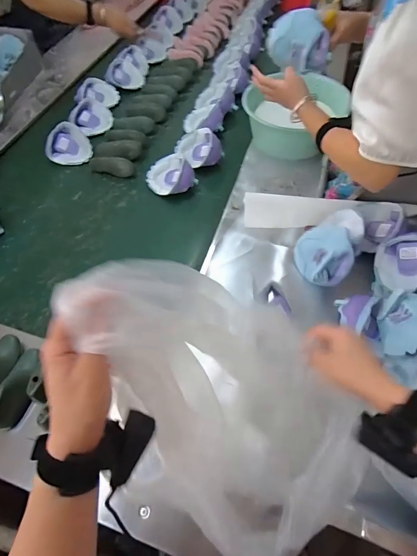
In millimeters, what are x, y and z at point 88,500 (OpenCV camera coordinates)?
(-108, 199, 288)

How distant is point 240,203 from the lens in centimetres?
88.5

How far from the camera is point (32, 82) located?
1232mm

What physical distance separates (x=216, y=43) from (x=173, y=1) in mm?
497

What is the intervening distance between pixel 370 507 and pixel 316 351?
0.990 ft

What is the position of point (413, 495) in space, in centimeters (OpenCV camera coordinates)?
(27.6, 29.2, 43.1)

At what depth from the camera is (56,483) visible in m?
0.257

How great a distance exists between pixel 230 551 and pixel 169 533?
29.0 cm

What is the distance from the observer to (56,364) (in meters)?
0.266

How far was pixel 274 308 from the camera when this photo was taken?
2.017ft

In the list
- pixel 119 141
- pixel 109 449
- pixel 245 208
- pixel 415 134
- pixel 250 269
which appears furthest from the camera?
pixel 119 141

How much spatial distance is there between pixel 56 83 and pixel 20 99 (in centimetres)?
17.6

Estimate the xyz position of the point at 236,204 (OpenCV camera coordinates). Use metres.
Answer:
(0.077, -0.204, 0.889)

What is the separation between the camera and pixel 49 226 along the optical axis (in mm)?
907

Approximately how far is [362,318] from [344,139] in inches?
14.17

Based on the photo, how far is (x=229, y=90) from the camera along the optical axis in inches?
44.21

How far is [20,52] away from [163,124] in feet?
2.133

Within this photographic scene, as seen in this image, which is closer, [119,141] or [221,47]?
[119,141]

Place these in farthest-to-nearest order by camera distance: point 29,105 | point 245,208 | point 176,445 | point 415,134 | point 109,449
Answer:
point 29,105, point 245,208, point 415,134, point 176,445, point 109,449

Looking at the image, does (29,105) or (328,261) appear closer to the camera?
(328,261)

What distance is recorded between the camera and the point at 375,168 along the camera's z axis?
2.074 ft

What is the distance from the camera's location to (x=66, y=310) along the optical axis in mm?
261

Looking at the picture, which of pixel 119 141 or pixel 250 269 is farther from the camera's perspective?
pixel 119 141
